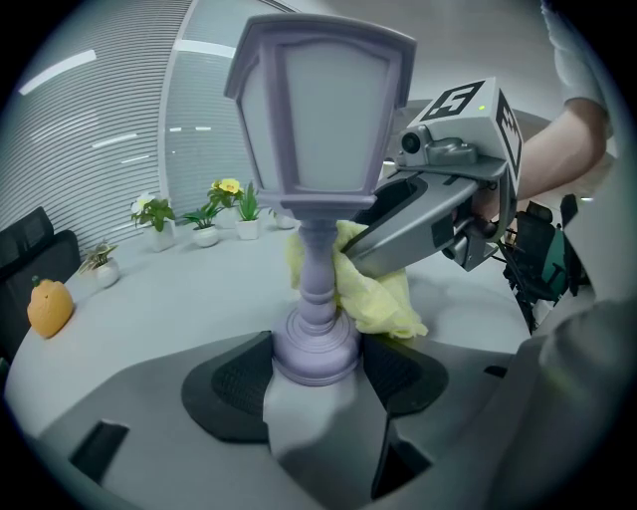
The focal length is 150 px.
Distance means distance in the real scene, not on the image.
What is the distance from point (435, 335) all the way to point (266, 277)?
21.2 centimetres

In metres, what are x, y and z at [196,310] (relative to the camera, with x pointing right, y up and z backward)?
(-0.137, -0.061, -0.136)

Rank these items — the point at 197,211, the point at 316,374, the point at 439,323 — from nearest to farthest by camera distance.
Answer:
the point at 316,374, the point at 439,323, the point at 197,211

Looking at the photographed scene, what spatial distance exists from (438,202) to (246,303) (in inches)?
7.46

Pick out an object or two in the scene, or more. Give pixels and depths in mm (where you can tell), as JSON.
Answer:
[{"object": "small lilac lantern-shaped lamp", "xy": [317, 129], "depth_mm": 36}, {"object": "cloth", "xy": [373, 289]}]

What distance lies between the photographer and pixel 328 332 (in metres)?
0.082

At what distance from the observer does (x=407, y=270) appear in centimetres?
22.4

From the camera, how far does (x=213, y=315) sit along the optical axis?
0.438 feet

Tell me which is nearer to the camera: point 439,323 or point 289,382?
point 289,382

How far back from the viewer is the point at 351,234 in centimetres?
9.3

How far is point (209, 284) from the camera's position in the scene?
180mm

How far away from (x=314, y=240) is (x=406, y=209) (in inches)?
2.36

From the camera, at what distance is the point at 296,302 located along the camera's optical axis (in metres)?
0.160

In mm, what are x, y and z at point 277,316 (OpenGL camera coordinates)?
(-41, -60, -141)

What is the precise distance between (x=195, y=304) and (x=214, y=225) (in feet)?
0.747

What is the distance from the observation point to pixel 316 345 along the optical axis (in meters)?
0.079

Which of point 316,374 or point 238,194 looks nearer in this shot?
point 316,374

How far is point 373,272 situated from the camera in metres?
0.085
